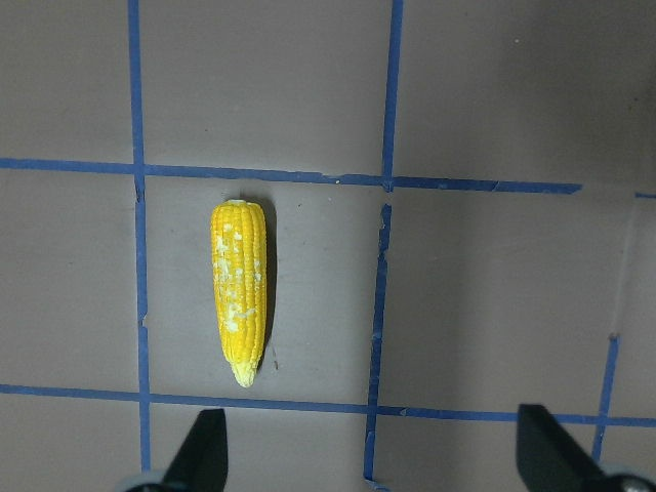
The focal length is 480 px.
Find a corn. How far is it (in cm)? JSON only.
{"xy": [238, 231], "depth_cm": 41.6}
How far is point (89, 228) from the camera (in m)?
0.469
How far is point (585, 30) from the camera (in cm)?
42.6
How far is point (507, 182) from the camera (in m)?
0.453
